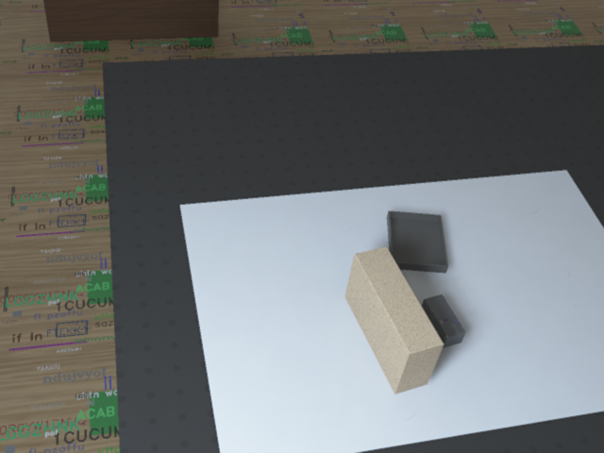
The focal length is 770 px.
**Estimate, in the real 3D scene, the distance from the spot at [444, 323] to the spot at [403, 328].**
4.0 inches

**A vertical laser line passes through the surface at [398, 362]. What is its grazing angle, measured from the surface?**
0 deg

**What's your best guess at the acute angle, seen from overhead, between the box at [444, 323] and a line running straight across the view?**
69 deg

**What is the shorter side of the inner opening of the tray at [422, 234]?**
2.6 inches

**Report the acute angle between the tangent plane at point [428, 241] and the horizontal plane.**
0 deg

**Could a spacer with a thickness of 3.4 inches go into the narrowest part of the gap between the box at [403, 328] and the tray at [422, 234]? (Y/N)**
N

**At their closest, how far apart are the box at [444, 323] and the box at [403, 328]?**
1.6 inches

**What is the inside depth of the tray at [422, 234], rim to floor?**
0.4 inches

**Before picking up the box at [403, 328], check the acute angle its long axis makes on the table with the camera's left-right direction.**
69 deg

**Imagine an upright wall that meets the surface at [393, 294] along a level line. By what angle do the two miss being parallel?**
90 deg

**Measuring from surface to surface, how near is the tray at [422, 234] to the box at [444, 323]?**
2.0 inches

